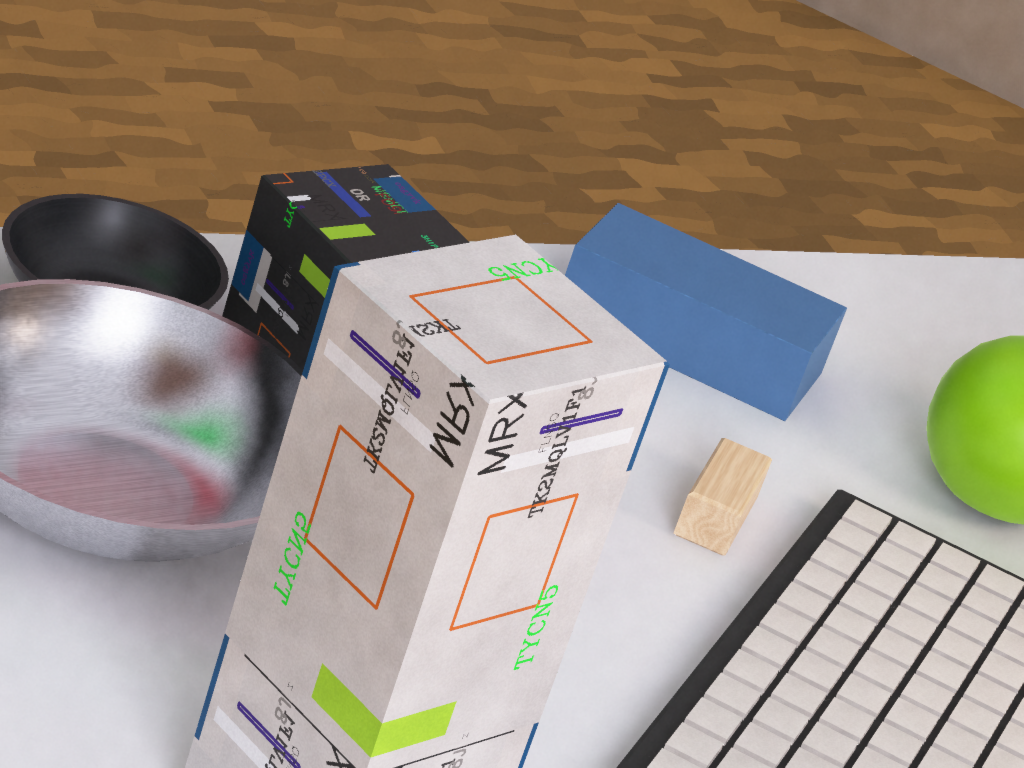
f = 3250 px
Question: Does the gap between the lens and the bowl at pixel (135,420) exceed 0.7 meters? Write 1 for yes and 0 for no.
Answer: 1

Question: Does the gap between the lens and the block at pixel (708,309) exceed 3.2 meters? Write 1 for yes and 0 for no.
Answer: 0

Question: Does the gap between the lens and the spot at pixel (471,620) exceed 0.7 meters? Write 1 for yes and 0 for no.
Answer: 1

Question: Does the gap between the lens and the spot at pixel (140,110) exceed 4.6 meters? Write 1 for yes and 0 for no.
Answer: 0

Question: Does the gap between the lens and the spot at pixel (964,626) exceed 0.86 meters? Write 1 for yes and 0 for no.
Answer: 1

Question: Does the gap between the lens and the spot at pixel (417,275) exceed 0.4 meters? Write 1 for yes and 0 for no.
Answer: 1

